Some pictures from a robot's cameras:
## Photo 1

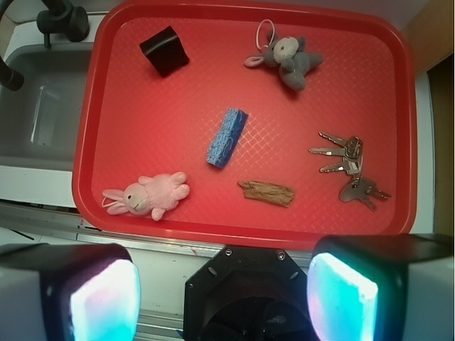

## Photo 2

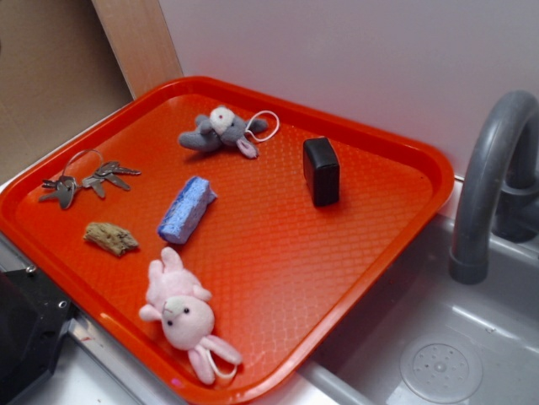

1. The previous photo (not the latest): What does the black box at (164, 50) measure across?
Roughly 4.2 centimeters.
